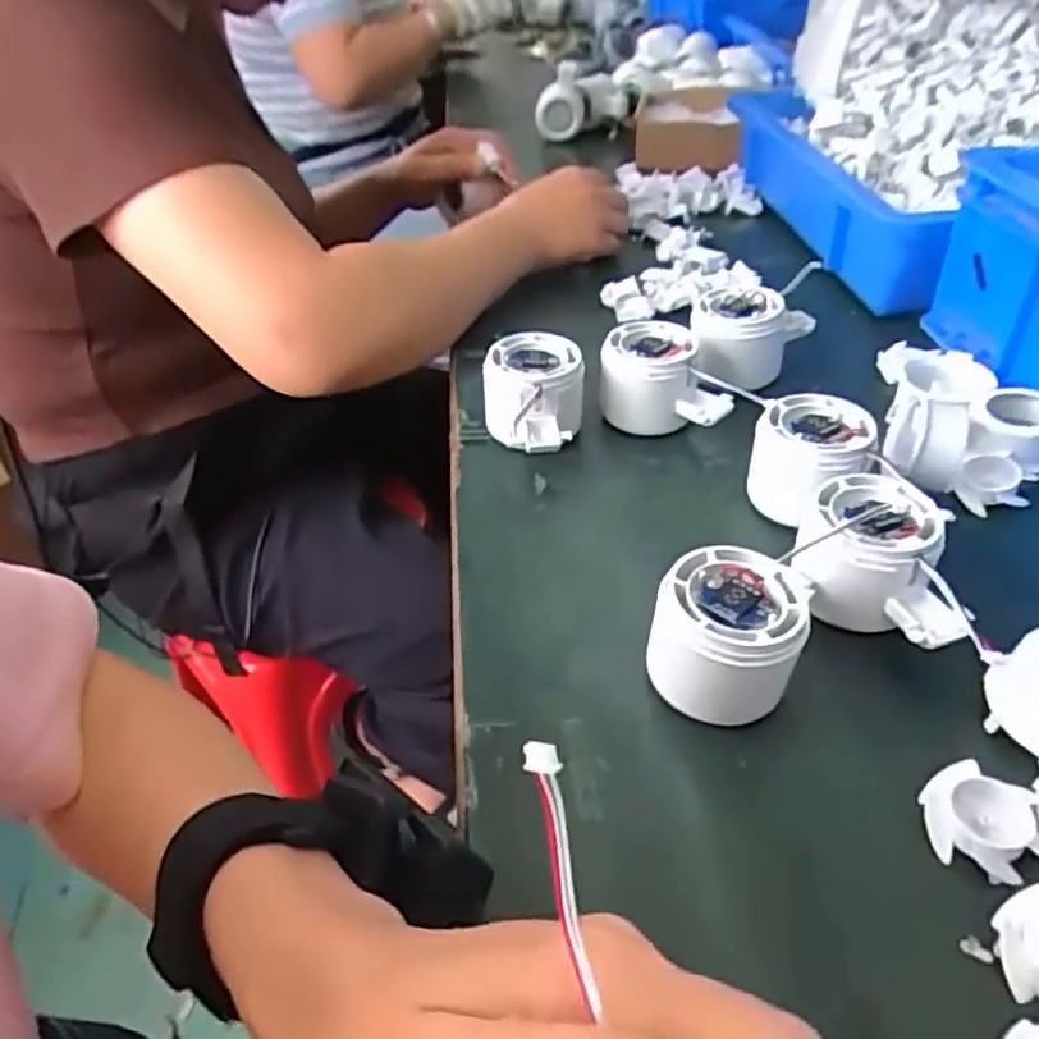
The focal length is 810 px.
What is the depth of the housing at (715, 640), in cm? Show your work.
Opposite edges: (728, 545), (728, 726)
Real span ≈ 7.6 cm
Span in the image = 726 − 545 = 181 px
Depth = focal length × real span / span in the image = 810 × 7.6 / 181 = 34.0 cm
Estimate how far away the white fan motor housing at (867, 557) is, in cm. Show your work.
Opposite edges: (868, 472), (868, 634)
Real span ≈ 7.4 cm
Span in the image = 634 − 472 = 162 px
Depth = focal length × real span / span in the image = 810 × 7.4 / 162 = 37.0 cm
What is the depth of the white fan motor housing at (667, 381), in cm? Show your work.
Opposite edges: (599, 399), (734, 399)
Real span ≈ 8.3 cm
Span in the image = 734 − 599 = 135 px
Depth = focal length × real span / span in the image = 810 × 8.3 / 135 = 49.8 cm
